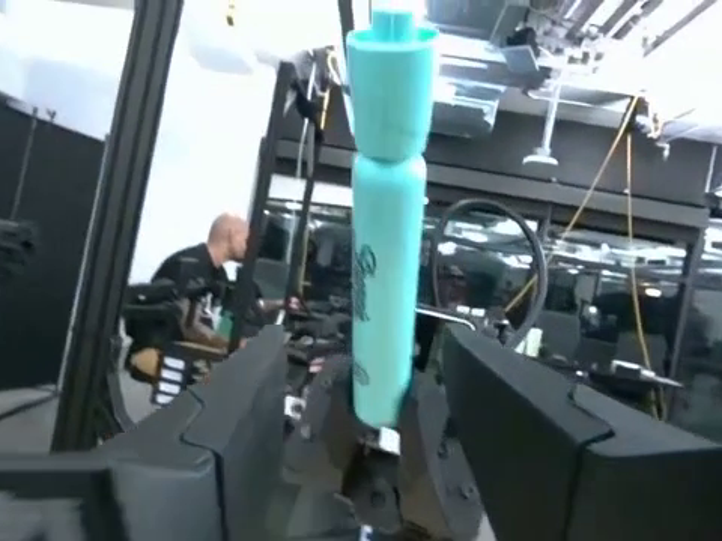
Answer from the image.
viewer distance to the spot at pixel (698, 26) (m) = 3.136
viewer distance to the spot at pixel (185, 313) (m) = 1.710
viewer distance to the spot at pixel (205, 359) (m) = 1.616
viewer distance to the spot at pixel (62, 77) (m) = 3.175
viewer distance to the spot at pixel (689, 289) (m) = 4.495
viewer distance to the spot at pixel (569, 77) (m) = 3.875
